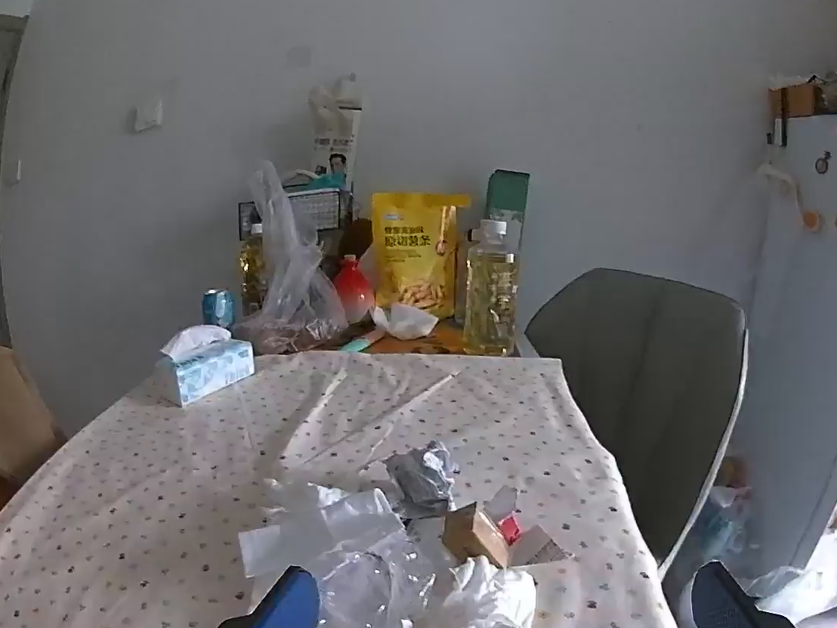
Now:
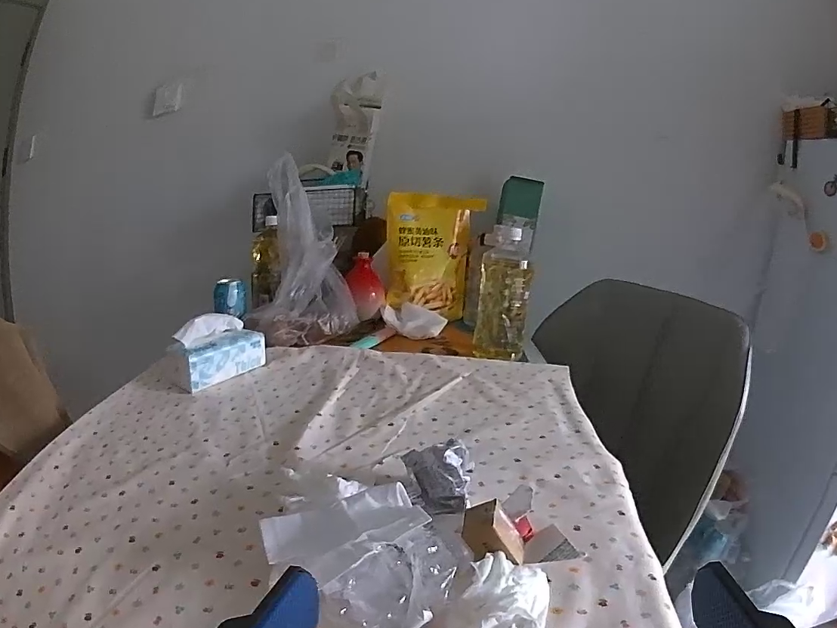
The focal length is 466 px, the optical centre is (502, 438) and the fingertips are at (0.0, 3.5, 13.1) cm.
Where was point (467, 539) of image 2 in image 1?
[449, 544]
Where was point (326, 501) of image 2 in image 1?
[306, 511]
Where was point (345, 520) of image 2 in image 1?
[323, 530]
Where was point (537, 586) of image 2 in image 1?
[522, 590]
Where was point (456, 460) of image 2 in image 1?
[437, 463]
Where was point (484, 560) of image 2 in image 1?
[465, 565]
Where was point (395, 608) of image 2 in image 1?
[374, 618]
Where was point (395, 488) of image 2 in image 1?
[374, 495]
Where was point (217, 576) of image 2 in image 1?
[201, 590]
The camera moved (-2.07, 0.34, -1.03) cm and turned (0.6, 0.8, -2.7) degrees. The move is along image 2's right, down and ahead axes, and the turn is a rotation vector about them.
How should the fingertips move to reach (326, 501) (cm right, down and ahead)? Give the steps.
Same point in image 1: (306, 511)
Lens distortion: too large to triangulate
Depth ≈ 32.9 cm
Right of the camera ≈ -13.2 cm
Down from the camera ≈ 4.7 cm
From the fingertips = (right, down, depth) - fingertips = (-13.2, 4.7, 32.9) - (0.0, 3.5, 13.1) = (-13.2, 1.2, 19.8) cm
Is that point where the fingertips would close? no
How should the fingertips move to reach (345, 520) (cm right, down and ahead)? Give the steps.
Same point in image 1: (323, 530)
Lens distortion: too large to triangulate
Depth ≈ 29.9 cm
Right of the camera ≈ -10.6 cm
Down from the camera ≈ 5.6 cm
From the fingertips = (right, down, depth) - fingertips = (-10.6, 5.6, 29.9) - (0.0, 3.5, 13.1) = (-10.6, 2.1, 16.8) cm
Is that point where the fingertips would close? no
